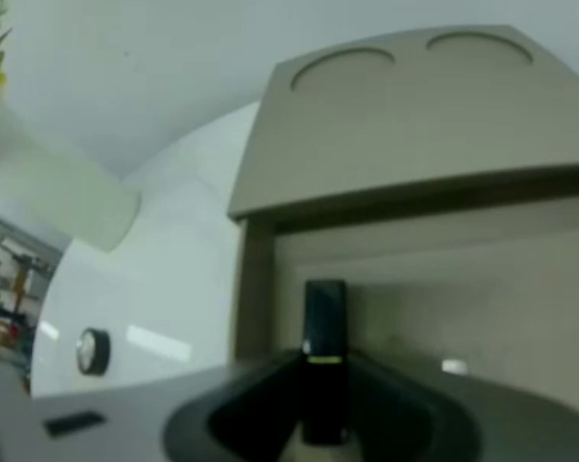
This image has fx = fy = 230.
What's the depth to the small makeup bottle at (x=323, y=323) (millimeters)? It's 106 millimeters away.
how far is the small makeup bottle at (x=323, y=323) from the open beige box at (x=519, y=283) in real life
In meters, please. 0.101 meters or so.
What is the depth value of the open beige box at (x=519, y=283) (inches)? 3.1 inches or so.
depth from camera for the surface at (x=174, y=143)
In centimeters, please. Its depth is about 34.1 centimeters.
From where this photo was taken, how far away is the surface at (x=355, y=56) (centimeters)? Close to 15.8 centimeters.
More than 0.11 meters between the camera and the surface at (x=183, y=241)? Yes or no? yes
